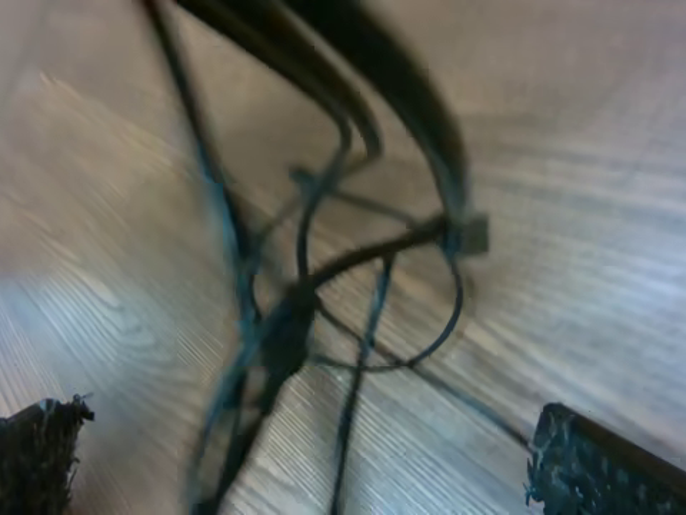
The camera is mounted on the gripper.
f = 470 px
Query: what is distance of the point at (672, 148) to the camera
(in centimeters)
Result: 24.7 centimeters, roughly.
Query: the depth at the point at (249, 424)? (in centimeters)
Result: That's 34.2 centimeters.
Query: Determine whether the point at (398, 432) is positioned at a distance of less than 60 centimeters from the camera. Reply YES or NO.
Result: YES.
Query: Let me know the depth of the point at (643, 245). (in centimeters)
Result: I'd say 24.5 centimeters.
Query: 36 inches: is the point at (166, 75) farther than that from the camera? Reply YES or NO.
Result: NO.
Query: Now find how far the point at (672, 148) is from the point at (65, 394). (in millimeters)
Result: It's about 543 millimeters.
